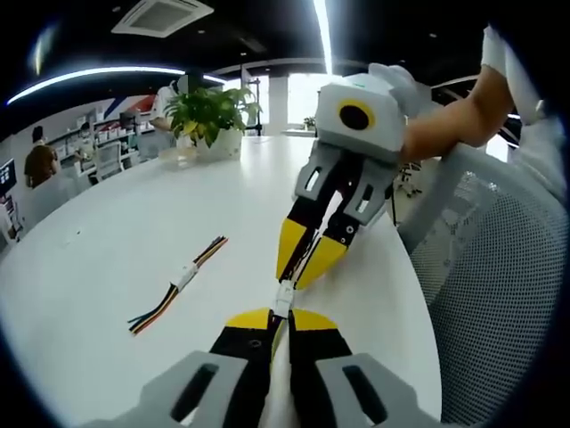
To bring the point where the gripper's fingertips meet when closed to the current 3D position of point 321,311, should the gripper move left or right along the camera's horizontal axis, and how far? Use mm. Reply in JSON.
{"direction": "right", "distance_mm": 36}

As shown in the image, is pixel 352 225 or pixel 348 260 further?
pixel 348 260

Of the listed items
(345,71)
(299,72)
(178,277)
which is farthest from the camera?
(299,72)

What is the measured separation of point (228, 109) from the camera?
0.566m

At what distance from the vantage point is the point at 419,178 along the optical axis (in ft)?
8.839

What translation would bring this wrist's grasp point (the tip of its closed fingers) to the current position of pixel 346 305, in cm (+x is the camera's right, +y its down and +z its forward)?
(6.0, 2.3, 2.3)

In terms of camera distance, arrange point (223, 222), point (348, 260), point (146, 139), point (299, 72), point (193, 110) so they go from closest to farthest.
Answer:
point (348, 260) < point (223, 222) < point (193, 110) < point (146, 139) < point (299, 72)

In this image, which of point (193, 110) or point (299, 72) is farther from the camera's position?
point (299, 72)

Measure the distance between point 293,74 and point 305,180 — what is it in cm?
606.0

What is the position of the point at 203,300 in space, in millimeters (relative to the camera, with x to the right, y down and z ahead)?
(-71, 70, 150)

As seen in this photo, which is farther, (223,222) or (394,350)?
(223,222)

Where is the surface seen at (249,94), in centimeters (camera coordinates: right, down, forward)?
(-12.4, -49.1, 59.7)

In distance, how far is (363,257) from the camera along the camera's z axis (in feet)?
0.668

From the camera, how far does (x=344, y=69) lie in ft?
12.265

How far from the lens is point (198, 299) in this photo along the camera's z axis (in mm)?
150

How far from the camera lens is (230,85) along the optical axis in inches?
186.43

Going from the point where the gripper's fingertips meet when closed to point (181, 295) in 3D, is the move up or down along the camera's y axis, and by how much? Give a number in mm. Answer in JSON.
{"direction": "down", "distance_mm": 19}

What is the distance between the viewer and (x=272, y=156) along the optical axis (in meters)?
0.722

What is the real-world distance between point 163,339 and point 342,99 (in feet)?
0.754

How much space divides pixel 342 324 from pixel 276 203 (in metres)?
0.236

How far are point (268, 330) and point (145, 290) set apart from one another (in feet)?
0.506

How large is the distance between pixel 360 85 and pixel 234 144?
62.9 centimetres

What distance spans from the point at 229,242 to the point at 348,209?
150 millimetres

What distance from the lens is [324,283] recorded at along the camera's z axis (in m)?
0.171

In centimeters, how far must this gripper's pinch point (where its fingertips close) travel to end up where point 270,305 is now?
3.4

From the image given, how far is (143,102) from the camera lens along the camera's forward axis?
367.3 centimetres

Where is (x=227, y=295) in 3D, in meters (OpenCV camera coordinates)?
(-0.050, 0.066, 0.157)
